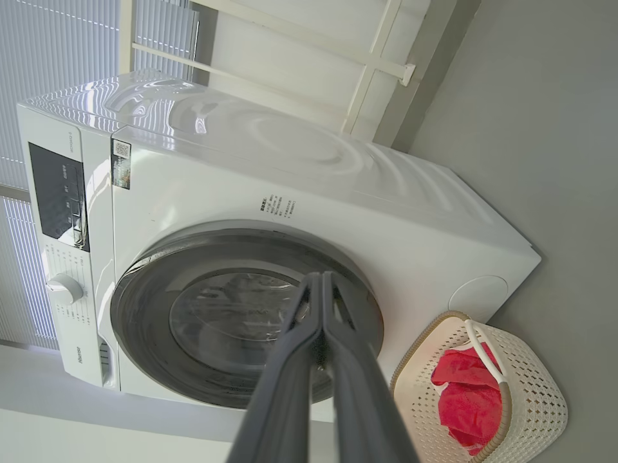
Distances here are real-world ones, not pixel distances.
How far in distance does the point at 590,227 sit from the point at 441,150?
1.946 feet

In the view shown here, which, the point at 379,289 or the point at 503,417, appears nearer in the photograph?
the point at 503,417

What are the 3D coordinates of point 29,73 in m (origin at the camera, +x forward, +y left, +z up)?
(1.304, 1.146, 0.650)

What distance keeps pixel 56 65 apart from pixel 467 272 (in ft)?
5.500

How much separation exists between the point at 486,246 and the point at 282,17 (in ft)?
3.801

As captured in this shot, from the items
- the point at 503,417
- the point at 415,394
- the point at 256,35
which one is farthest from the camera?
the point at 256,35

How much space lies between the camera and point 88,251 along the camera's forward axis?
1.676 feet

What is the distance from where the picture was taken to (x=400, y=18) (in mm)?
1259

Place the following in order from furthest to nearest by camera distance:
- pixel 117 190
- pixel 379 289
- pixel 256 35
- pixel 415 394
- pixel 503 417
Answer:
pixel 256 35 > pixel 415 394 > pixel 379 289 > pixel 117 190 > pixel 503 417

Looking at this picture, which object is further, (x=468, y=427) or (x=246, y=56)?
(x=246, y=56)

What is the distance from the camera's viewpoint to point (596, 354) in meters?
0.423

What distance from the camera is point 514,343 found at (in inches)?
18.75

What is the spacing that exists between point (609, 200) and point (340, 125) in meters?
1.041

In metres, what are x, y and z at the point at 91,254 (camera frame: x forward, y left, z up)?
(0.513, 0.357, -0.037)

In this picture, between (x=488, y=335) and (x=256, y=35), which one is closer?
(x=488, y=335)

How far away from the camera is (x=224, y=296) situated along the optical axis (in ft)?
1.863

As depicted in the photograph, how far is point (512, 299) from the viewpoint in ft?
1.948

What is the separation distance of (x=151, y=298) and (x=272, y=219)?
24.2 centimetres

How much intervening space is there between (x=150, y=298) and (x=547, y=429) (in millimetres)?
613

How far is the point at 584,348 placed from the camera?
0.443m

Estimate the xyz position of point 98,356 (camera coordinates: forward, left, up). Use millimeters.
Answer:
(631, 440, -260)

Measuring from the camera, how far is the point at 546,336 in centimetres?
50.5

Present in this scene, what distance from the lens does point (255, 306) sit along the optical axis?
2.000ft
